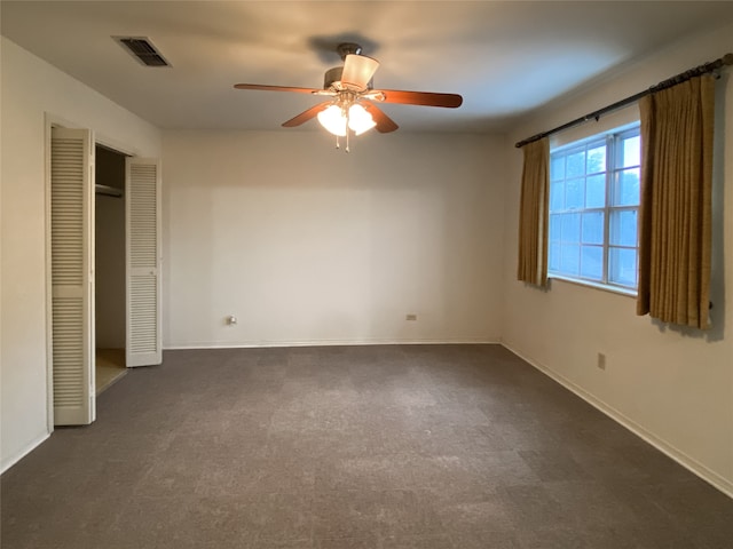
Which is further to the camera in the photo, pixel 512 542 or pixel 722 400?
pixel 722 400

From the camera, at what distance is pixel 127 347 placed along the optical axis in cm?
445

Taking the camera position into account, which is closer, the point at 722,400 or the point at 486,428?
the point at 722,400

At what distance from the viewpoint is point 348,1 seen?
2.20 metres

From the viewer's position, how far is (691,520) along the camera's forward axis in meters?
2.13

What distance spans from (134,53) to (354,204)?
9.37ft

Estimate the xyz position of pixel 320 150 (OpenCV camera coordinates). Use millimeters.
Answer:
(-541, -1448, 5246)

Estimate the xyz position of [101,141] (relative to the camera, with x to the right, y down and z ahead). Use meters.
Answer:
(-2.19, -1.10, 3.71)

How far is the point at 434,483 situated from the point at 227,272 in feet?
11.8

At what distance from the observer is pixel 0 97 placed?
8.35ft

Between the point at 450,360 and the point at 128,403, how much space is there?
3.03 meters

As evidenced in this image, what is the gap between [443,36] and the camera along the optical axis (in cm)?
261

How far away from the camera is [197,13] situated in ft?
7.66

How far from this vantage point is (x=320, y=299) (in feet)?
17.6

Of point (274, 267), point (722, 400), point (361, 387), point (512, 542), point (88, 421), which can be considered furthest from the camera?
point (274, 267)

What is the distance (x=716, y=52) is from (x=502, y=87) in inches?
56.1

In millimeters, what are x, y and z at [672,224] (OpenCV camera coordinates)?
(1775, -289, 2607)

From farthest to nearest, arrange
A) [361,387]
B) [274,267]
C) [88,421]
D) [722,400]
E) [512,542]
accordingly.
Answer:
[274,267] → [361,387] → [88,421] → [722,400] → [512,542]

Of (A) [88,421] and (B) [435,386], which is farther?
(B) [435,386]

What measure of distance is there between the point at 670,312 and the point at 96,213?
553cm

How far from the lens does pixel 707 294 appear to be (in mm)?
2418

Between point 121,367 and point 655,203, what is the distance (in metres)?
4.75

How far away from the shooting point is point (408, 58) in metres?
2.94
